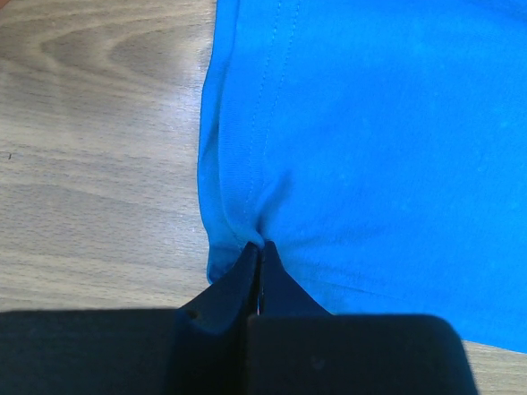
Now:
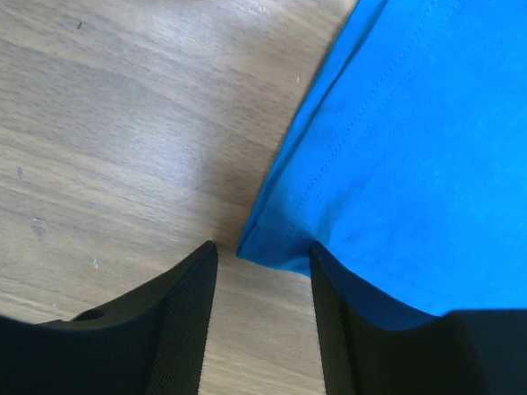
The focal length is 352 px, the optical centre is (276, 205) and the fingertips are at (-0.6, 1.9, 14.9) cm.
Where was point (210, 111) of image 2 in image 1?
[124, 195]
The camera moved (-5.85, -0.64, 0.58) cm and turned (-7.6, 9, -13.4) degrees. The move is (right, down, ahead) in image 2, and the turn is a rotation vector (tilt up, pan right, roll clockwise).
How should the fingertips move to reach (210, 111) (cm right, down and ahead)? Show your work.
Match in image 1: (124, 195)
Lens distortion: small
Without the rotation = (124, 195) rotated by (7.6, -9, 13.4) degrees = (63, 99)
Disparity in x = 63 - 210 = -147 px
Pixels from centre = 63 - 276 = -213 px
Depth = (focal length * move right - pixels from centre * move ahead) / disparity = (352 * (-5.85) - (-213) * 0.58) / (-147) = (-2059.2 - (-123.54)) / (-147) = -1935.66 / (-147) = 13.2 cm
Right of the camera = (x - centre x) * depth / focal length = (210 - 276) * 13.2 / 352 = -2.5 cm
Down from the camera = (y - centre y) * depth / focal length = (111 - 205) * 13.2 / 352 = -3.5 cm
Offset = (right, down, depth) - fingertips = (-2.5, -3.5, 13.2) - (-0.6, 1.9, 14.9) = (-1.9, -5.4, -1.7) cm
Between the fingers? no
